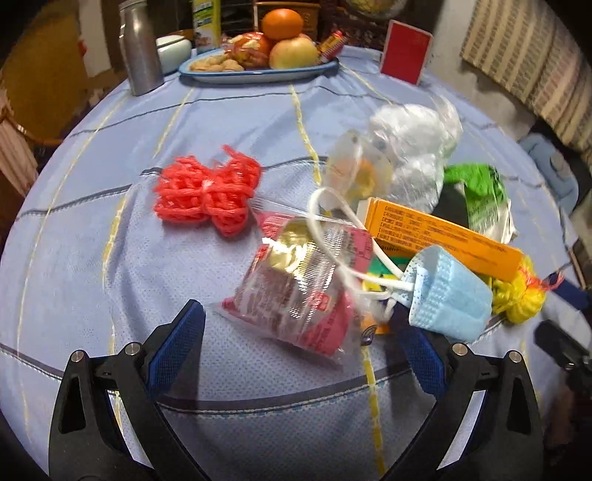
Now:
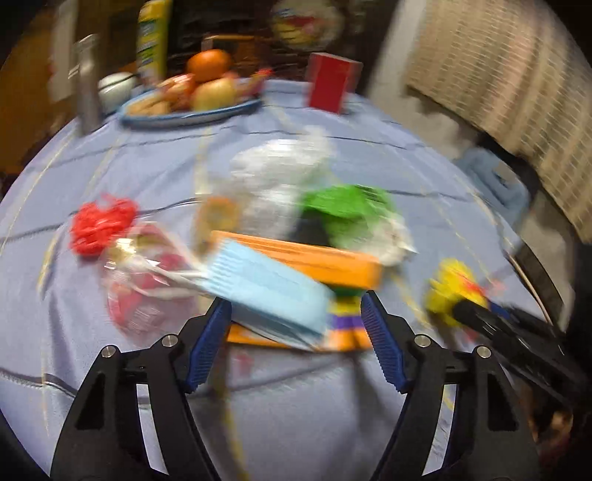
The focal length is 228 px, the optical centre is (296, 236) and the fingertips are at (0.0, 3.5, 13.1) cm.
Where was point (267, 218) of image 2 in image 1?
[415, 188]
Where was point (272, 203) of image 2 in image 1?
[419, 172]
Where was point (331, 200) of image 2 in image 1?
[473, 177]
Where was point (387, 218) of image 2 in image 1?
[506, 200]
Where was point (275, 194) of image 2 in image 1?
[421, 163]
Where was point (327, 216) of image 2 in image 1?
[470, 193]
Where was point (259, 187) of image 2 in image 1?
[403, 153]
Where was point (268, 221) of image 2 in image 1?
[416, 191]
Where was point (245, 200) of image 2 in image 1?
[386, 165]
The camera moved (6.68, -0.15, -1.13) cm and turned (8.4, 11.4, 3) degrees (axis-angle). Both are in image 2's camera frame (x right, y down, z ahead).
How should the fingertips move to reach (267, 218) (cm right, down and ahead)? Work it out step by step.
In image 1: (415, 188)
Lens distortion: too large to triangulate
Depth ≈ 15.6 cm
Right of the camera = (x - centre x) * depth / focal length = (267 - 296) * 15.6 / 228 = -2.0 cm
Down from the camera = (y - centre y) * depth / focal length = (218 - 236) * 15.6 / 228 = -1.2 cm
From the fingertips = (right, down, depth) - fingertips = (-2.0, -1.2, 15.6) - (0.0, 3.5, 13.1) = (-2.0, -4.7, 2.5) cm
Between the fingers? no
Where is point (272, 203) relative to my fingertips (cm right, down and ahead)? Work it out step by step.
In image 1: (419, 172)
Lens distortion: too large to triangulate
Depth ≈ 15.5 cm
Right of the camera = (x - centre x) * depth / focal length = (272 - 296) * 15.5 / 228 = -1.6 cm
Down from the camera = (y - centre y) * depth / focal length = (203 - 236) * 15.5 / 228 = -2.2 cm
From the fingertips = (right, down, depth) - fingertips = (-1.6, -2.2, 15.5) - (0.0, 3.5, 13.1) = (-1.6, -5.7, 2.4) cm
Between the fingers? no
